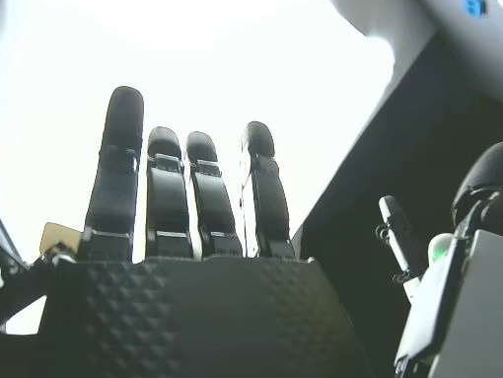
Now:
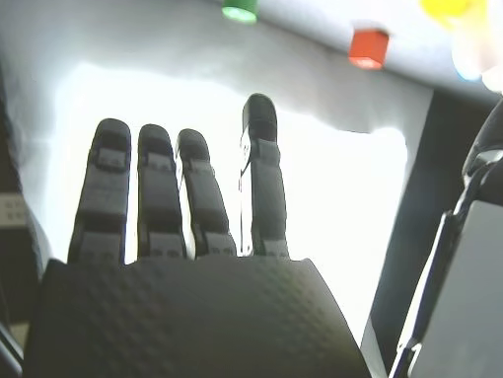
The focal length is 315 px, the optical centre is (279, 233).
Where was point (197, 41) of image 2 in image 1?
out of view
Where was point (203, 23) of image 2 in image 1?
out of view
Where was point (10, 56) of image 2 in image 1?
out of view
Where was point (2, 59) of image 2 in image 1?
out of view
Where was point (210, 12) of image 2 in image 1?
out of view
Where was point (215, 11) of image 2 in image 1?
out of view
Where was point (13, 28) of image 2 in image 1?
out of view
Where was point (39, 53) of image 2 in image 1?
out of view
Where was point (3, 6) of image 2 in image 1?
out of view
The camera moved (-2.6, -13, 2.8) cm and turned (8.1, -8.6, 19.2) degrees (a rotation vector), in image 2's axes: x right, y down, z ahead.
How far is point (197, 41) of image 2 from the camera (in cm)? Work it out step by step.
Same point in image 1: out of view, so can't triangulate
Depth by eye ≈ 29.1 cm
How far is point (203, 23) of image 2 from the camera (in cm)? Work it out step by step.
Same point in image 1: out of view, so can't triangulate
Depth by eye ≈ 28.7 cm
